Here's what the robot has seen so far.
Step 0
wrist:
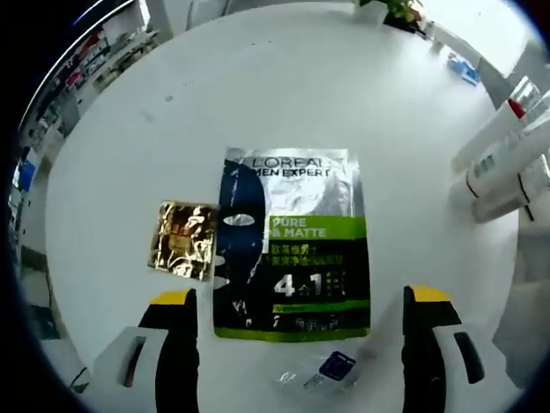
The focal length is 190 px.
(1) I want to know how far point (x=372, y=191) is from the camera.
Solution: around 146 millimetres
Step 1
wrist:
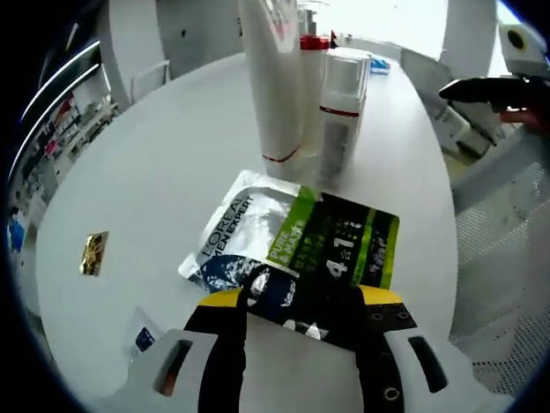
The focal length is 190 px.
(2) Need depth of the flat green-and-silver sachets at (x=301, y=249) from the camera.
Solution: around 137 millimetres
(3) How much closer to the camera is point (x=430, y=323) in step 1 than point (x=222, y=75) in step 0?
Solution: 141 millimetres
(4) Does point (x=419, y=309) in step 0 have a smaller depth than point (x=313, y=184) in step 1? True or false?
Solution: true
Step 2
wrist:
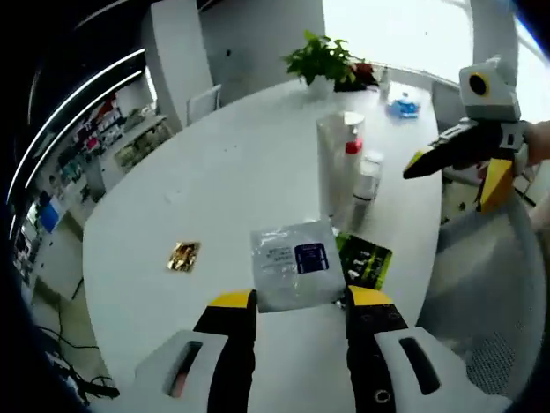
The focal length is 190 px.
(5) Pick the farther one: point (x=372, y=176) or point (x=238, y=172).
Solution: point (x=238, y=172)
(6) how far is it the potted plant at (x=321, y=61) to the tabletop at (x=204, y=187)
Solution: around 770 millimetres
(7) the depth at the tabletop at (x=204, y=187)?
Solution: around 461 millimetres
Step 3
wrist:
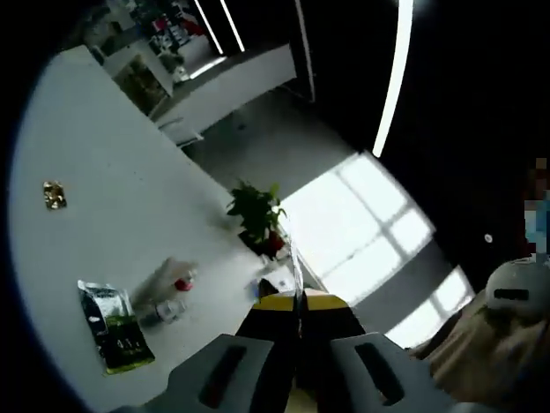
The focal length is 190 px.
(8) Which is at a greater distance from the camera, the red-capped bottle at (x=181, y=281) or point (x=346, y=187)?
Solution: point (x=346, y=187)
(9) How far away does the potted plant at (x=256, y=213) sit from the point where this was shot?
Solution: around 1026 millimetres
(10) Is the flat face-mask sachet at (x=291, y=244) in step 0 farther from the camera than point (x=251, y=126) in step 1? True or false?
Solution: false
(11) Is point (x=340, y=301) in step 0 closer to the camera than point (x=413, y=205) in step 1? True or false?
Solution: true
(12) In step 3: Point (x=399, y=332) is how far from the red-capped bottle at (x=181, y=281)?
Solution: around 2704 millimetres
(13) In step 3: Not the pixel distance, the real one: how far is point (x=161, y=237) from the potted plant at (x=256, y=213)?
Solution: around 594 millimetres
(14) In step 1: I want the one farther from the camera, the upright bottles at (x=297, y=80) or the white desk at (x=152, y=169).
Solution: the white desk
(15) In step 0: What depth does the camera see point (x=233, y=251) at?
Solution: around 136 millimetres
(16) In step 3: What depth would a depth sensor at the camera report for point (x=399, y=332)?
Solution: around 1631 millimetres
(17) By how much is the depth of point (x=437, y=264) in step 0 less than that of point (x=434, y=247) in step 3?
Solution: 1767 millimetres
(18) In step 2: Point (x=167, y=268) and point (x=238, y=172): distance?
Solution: around 290 millimetres
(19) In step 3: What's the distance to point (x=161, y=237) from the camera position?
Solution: around 486 millimetres
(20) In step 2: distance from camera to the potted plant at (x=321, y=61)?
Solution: around 666 millimetres
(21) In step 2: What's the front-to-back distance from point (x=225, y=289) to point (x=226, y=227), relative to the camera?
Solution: around 89 millimetres
